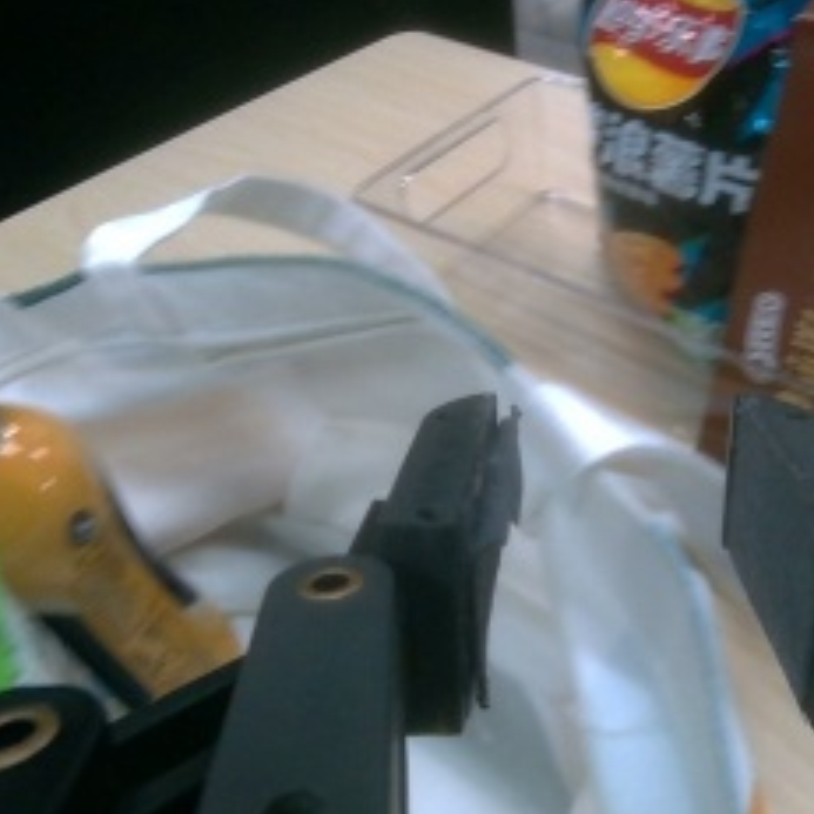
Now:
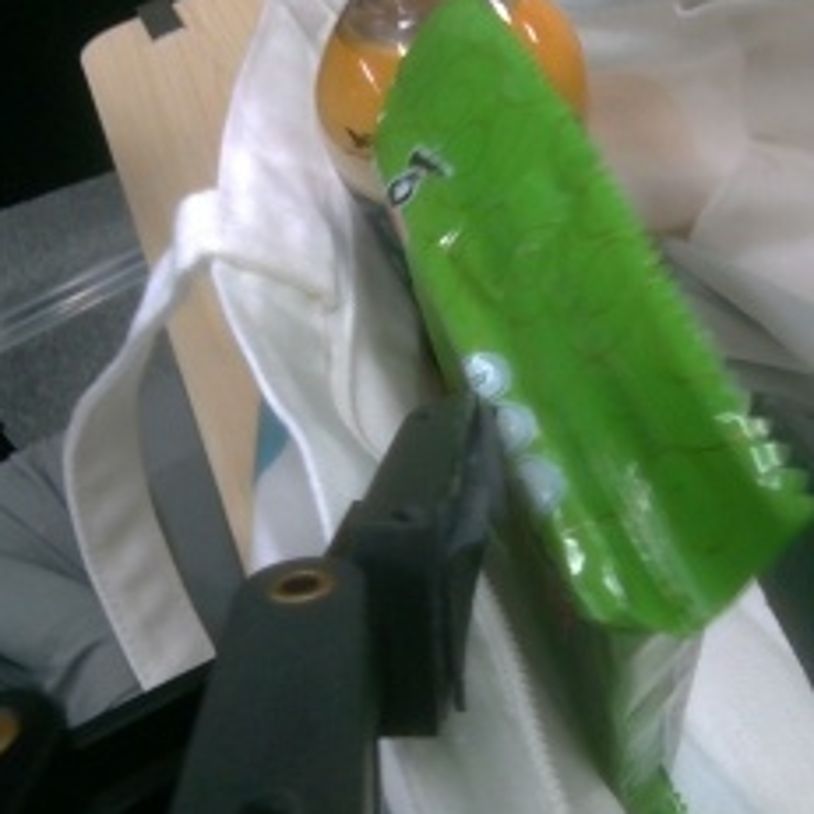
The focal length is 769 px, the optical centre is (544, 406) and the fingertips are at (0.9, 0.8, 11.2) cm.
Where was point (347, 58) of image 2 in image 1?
out of view
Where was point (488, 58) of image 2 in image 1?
out of view
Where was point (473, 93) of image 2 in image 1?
out of view
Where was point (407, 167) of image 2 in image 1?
out of view
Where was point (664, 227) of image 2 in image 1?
[259, 508]
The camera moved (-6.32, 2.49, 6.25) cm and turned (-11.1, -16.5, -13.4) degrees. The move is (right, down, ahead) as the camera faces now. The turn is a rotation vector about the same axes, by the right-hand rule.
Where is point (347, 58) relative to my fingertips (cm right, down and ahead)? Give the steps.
Same point in image 1: out of view, so can't triangulate
Depth by eye ≈ 15.0 cm
Right of the camera = (x − centre x) × depth / focal length = (347 − 544) × 15.0 / 769 = -3.8 cm
Down from the camera = (y − centre y) × depth / focal length = (58 − 406) × 15.0 / 769 = -6.8 cm
From the fingertips = (right, down, depth) − fingertips = (-3.8, -6.8, 15.0) − (0.9, 0.8, 11.2) = (-4.7, -7.6, 3.8) cm
Between the fingers? no
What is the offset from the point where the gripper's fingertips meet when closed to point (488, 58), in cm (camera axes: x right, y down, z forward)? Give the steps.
Same point in image 1: out of view, so can't triangulate
Depth by eye ≈ 11.7 cm
Right of the camera = (x − centre x) × depth / focal length = (488 − 544) × 11.7 / 769 = -0.9 cm
Down from the camera = (y − centre y) × depth / focal length = (58 − 406) × 11.7 / 769 = -5.3 cm
From the fingertips = (right, down, depth) − fingertips = (-0.9, -5.3, 11.7) − (0.9, 0.8, 11.2) = (-1.8, -6.1, 0.5) cm
Between the fingers? no
